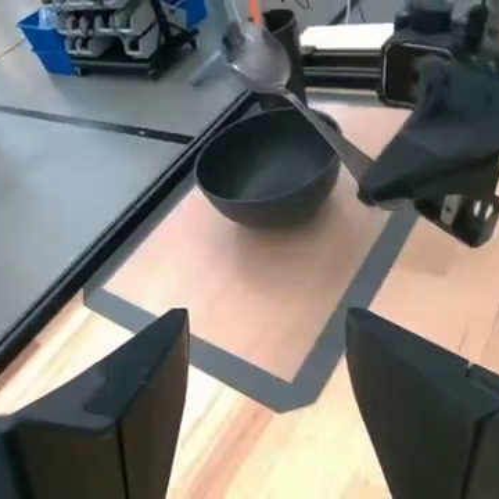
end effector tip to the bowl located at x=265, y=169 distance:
0.418 m
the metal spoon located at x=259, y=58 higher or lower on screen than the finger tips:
higher
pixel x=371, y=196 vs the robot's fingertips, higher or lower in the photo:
higher
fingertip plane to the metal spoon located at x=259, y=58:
0.216 m
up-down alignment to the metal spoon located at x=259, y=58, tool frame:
up: 0.075 m
